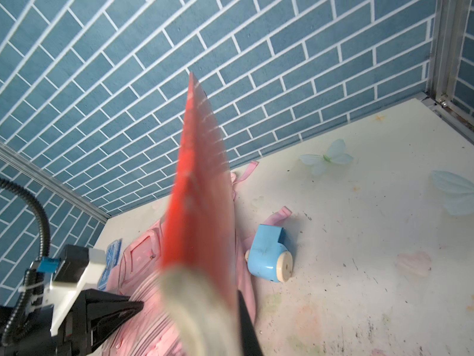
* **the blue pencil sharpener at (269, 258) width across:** 7 centimetres.
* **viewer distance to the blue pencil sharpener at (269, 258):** 33 centimetres.
